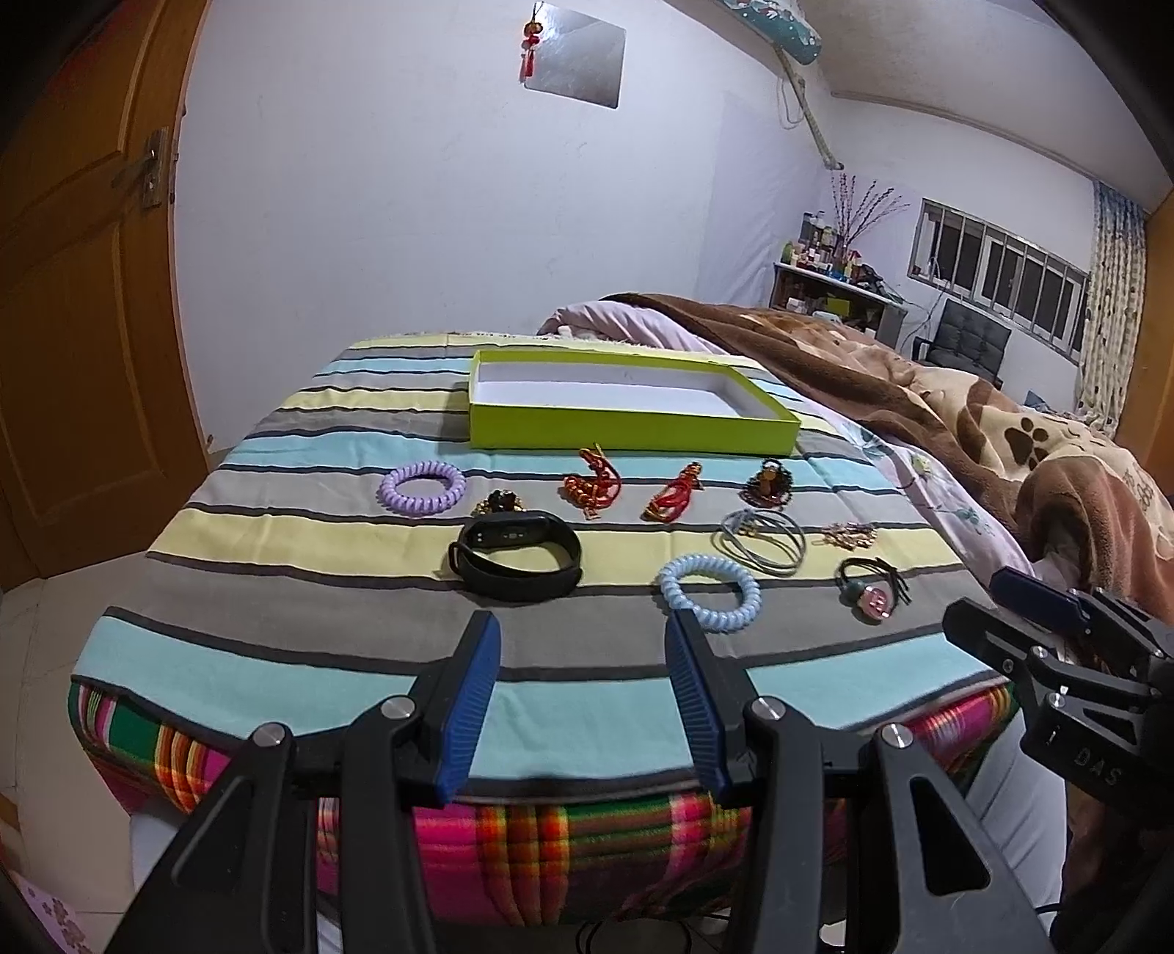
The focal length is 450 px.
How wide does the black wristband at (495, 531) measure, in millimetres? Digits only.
68
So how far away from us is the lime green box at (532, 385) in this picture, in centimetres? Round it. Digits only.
44
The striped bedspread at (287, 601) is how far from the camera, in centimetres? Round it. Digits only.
18
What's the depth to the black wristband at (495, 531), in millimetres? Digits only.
235
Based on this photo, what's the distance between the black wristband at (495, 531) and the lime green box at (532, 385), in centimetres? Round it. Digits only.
24
